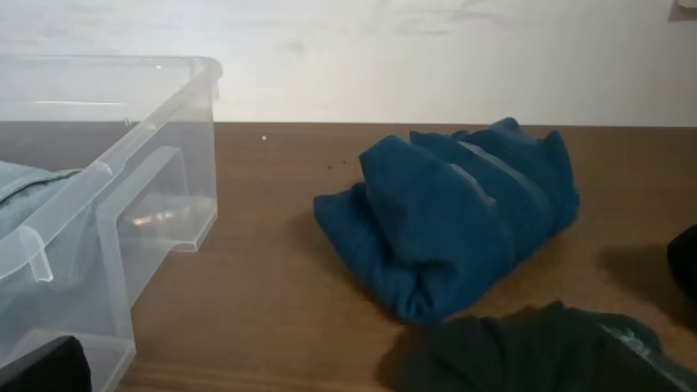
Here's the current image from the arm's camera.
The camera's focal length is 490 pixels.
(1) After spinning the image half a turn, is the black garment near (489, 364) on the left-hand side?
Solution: Yes.
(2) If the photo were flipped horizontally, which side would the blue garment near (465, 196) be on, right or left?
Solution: Left.
